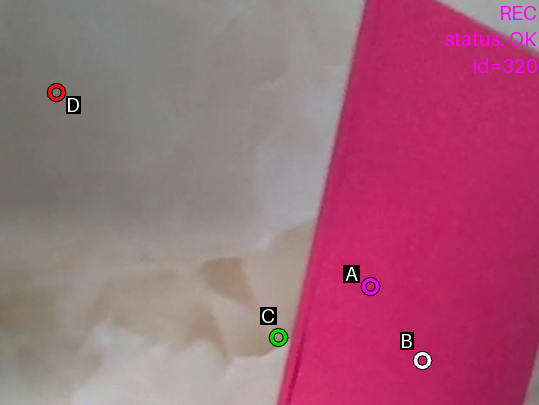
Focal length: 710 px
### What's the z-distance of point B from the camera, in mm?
172

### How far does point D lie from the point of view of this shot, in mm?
107

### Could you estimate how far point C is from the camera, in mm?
141

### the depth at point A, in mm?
155

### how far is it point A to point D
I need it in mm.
79

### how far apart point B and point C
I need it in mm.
49

